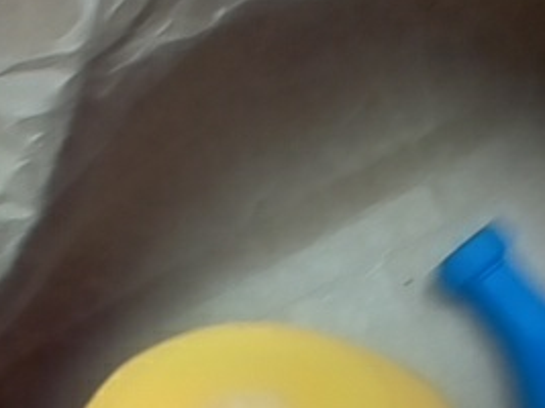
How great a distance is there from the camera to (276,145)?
164mm

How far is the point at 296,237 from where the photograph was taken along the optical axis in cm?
16.8

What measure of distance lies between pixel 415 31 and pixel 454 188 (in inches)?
1.55

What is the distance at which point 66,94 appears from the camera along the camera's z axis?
89 millimetres

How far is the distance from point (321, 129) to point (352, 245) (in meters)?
0.029

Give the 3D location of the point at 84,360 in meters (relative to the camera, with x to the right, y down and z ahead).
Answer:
(-0.046, 0.038, 0.159)

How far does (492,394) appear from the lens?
161 millimetres

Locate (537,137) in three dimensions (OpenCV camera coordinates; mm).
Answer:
(67, -17, 174)

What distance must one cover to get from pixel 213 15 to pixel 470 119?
9.5 centimetres

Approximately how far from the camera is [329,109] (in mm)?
164

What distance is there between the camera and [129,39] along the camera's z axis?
0.092 m

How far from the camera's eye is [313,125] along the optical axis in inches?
6.49

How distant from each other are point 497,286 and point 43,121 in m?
0.116

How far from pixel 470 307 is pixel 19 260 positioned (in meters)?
0.112

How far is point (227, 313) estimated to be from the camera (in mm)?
165

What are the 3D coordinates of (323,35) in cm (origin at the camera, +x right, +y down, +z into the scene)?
(1.1, -3.6, 15.0)

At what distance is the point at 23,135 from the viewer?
88 mm

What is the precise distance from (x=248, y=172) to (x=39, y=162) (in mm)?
78
